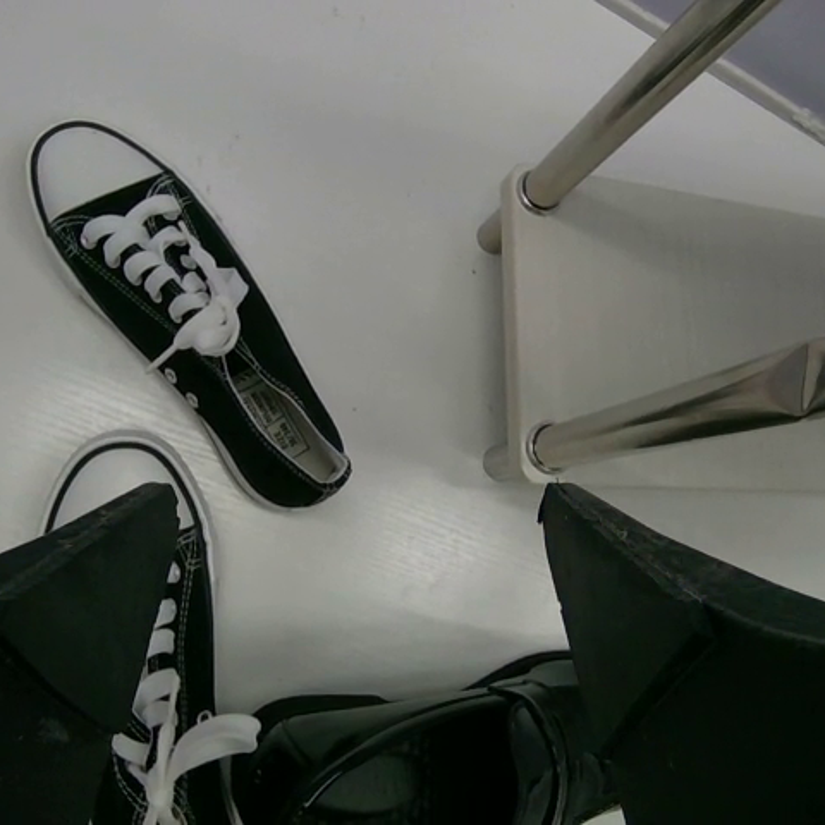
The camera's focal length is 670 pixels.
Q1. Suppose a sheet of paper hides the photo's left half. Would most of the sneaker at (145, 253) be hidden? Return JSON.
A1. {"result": "yes"}

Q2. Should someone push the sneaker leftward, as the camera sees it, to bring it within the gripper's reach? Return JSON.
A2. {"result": "no"}

